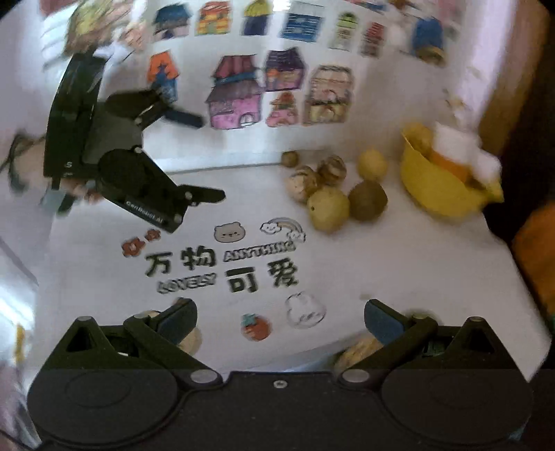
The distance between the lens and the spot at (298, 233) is 339 millimeters.
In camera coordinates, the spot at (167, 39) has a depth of 222 millimeters.
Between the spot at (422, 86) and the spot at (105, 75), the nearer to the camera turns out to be the spot at (105, 75).
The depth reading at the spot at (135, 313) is 234 millimeters.
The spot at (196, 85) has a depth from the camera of 288 millimeters.
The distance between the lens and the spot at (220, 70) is 280 millimeters.
